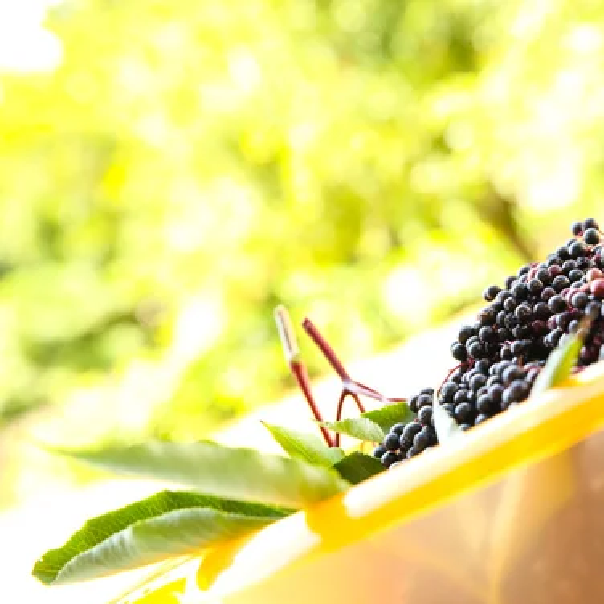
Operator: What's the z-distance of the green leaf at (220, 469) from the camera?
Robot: 527 millimeters
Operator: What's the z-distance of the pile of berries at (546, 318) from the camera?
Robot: 613 millimeters
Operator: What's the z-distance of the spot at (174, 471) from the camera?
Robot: 527 millimeters
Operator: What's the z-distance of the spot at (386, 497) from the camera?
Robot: 504 millimeters
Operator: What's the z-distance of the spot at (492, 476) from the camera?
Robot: 501 millimeters
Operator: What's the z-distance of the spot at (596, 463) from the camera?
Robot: 505 millimeters
